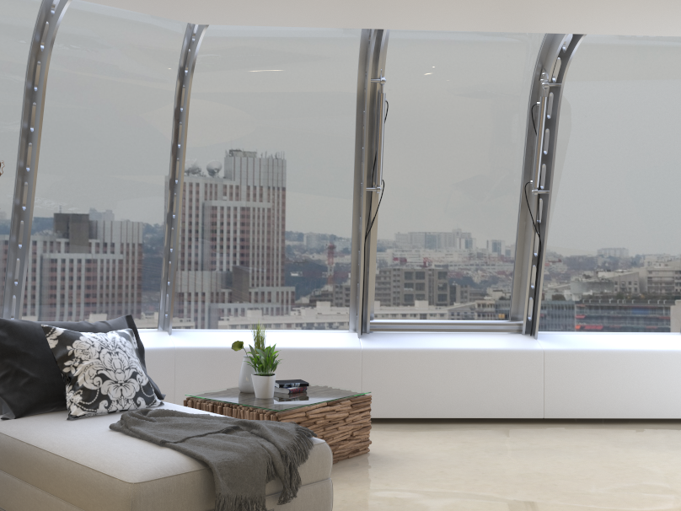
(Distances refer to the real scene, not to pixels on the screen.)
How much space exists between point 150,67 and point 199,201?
1.18 m

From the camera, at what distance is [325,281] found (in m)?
6.63

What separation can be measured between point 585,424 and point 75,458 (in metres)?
4.47

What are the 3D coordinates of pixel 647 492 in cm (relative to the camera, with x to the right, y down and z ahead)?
(179, 138, 442)

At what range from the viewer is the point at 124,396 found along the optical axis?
4227 millimetres

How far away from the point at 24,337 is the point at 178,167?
2.35m

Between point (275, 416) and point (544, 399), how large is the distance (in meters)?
2.78

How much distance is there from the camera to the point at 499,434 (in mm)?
5920

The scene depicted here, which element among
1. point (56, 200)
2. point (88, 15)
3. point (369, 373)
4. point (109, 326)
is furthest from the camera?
point (369, 373)

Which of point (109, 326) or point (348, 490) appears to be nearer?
point (348, 490)

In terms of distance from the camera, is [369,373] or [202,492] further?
[369,373]

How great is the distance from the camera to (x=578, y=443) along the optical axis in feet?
18.5

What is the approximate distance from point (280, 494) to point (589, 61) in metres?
4.43

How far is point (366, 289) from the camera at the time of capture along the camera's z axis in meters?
6.63

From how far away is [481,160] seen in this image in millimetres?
6430

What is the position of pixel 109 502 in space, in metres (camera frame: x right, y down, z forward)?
(-0.94, 1.01, 3.05)

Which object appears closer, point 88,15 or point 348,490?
point 348,490

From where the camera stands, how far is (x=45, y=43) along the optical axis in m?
5.22

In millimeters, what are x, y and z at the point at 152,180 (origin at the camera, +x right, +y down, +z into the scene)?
(-1573, -630, 6203)

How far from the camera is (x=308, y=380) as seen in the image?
6210 millimetres

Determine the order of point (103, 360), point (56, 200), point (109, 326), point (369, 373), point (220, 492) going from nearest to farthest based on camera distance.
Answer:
1. point (220, 492)
2. point (103, 360)
3. point (109, 326)
4. point (56, 200)
5. point (369, 373)

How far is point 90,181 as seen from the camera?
19.4 ft

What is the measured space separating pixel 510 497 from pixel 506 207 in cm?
295
